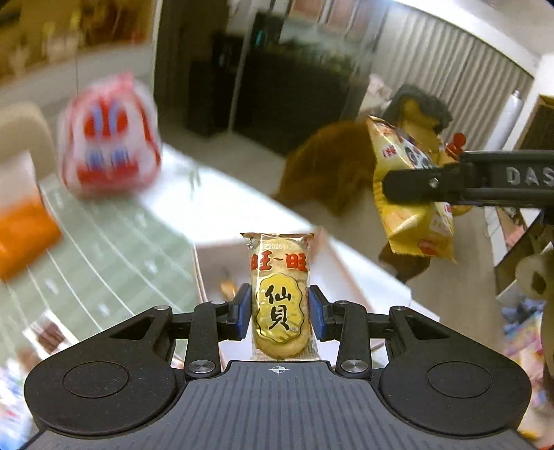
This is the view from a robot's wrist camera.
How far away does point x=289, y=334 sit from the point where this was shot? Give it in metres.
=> 0.126 metres
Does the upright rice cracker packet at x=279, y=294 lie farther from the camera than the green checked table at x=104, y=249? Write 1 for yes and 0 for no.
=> 0
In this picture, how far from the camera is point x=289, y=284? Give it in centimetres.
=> 14.2 centimetres
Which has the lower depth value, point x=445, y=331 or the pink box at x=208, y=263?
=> Point x=445, y=331
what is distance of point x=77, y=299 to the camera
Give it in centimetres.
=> 27.9 centimetres
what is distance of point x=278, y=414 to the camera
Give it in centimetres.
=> 4.5 centimetres
